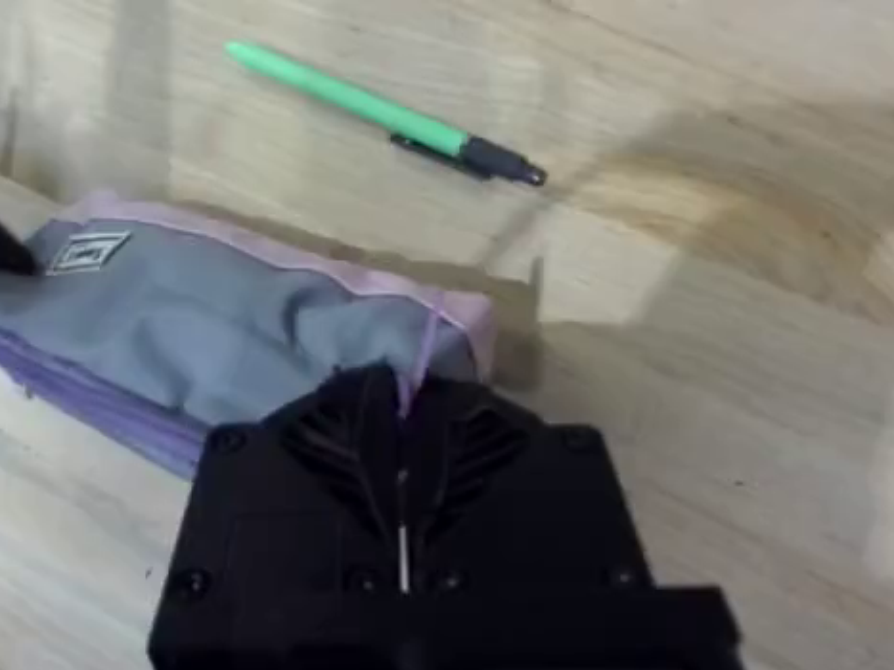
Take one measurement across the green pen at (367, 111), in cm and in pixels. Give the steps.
Actual size ≈ 14.3 cm
Opposite edges: (229, 54), (541, 183)
Size in the image = √((541 − 229)² + (183 − 54)²) = 338 px
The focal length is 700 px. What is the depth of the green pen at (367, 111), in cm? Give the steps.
Depth = focal length × actual size ÷ size in the image = 700 × 14.3 ÷ 338 = 29.6 cm
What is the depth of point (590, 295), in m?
0.273
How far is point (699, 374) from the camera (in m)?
0.265
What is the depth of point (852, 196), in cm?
23.9
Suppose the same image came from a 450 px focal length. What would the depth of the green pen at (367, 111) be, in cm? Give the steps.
Depth = focal length × actual size ÷ size in the image = 450 × 14.3 ÷ 338 = 19.0 cm
